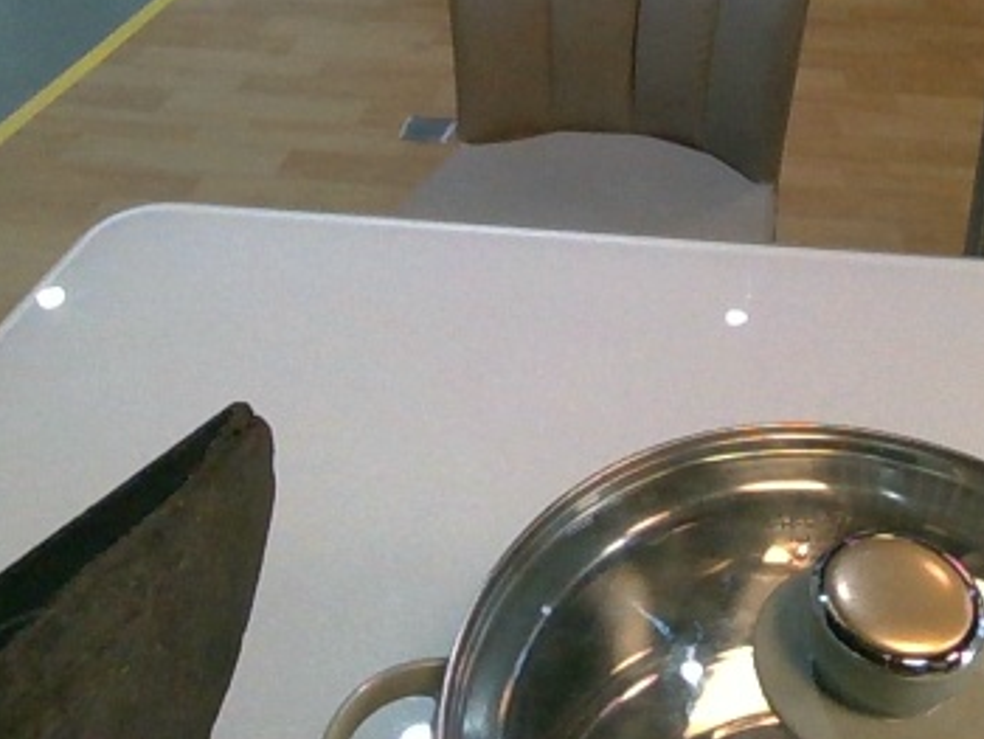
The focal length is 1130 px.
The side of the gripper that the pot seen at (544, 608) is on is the left.
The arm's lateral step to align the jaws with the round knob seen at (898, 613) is 6.3 cm to the right.
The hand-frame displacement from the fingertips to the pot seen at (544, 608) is 3.4 cm to the left, 22.1 cm down and 17.4 cm forward.
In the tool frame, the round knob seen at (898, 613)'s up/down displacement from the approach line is 16.5 cm down.
